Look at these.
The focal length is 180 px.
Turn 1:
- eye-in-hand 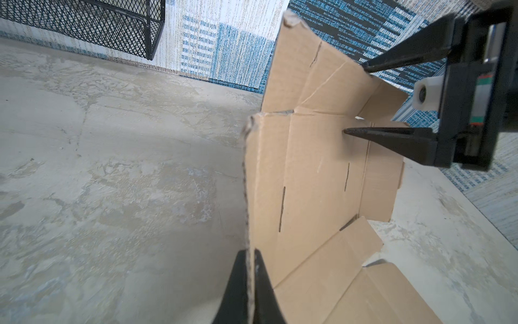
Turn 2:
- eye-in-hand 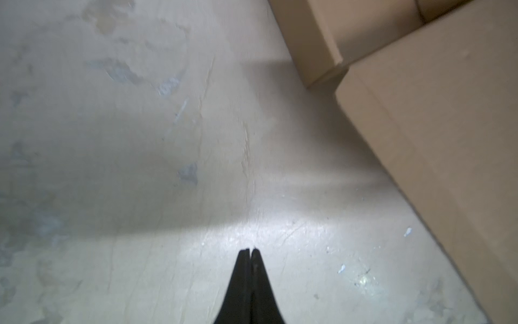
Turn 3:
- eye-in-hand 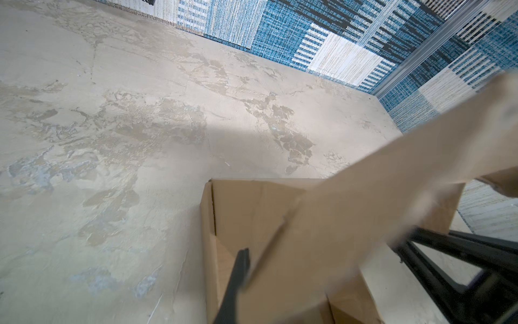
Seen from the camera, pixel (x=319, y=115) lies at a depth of 46 cm.
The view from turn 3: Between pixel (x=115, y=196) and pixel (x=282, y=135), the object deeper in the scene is pixel (x=282, y=135).
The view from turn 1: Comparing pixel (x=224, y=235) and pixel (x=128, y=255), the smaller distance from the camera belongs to pixel (x=128, y=255).
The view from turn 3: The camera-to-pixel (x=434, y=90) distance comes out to 59 cm.
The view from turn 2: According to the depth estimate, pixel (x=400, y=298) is 19 cm from the camera.
